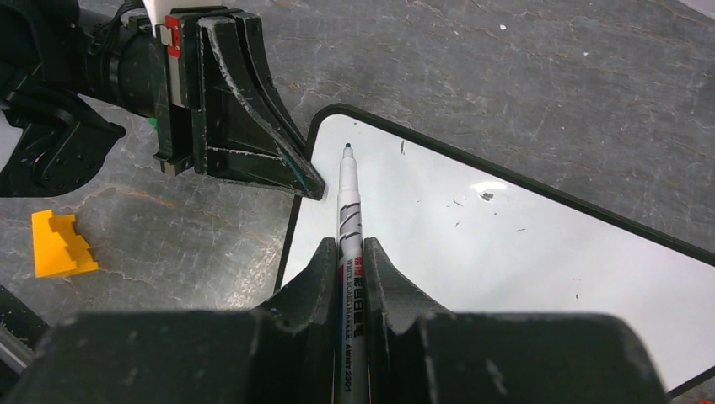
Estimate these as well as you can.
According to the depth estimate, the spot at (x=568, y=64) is 16.1 in from the camera.
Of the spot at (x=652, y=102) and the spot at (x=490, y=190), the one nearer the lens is the spot at (x=490, y=190).
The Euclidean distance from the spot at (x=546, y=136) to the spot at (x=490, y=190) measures 9.0 in.
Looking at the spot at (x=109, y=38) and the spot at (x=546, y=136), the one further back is the spot at (x=546, y=136).
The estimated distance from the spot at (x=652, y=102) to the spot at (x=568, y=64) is 3.9 in.
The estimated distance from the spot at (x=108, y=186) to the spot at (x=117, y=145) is 1.8 in.
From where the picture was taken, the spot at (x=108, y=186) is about 15.3 in away.
